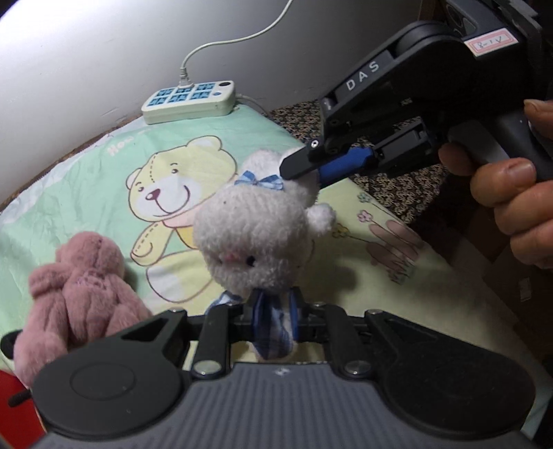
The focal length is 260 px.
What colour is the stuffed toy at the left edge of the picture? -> The stuffed toy at the left is pink.
The point at (401, 74) is how far from the bear-print blanket near (86, 179) in mm? Digits only. -> 401
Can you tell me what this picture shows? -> A hand holds a black gripping device at a white stuffed toy with a ribbon, on a pale green cloth printed with cartoon bears, with another plush toy and a white power strip nearby.
The point at (71, 206) or the point at (192, 136): which one is nearer the camera? -> point at (71, 206)
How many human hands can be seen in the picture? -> There is one human hand visible.
